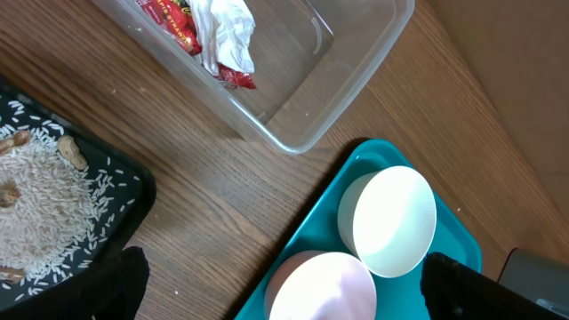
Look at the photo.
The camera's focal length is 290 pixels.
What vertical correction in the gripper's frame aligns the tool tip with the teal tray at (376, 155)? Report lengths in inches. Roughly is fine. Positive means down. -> 3
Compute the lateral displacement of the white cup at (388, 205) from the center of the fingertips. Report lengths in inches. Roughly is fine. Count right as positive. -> 5
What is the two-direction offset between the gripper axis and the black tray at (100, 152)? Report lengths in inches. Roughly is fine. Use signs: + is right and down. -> -6, 1
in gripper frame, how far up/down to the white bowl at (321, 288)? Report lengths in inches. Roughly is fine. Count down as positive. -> 7
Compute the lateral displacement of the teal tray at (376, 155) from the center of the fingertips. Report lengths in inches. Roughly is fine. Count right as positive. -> 4
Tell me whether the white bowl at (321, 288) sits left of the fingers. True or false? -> false
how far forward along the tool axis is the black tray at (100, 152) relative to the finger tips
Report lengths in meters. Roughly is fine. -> 0.14
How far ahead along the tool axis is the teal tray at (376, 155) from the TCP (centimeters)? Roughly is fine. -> 25
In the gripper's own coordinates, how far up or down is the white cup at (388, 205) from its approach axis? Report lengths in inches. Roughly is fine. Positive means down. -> 5
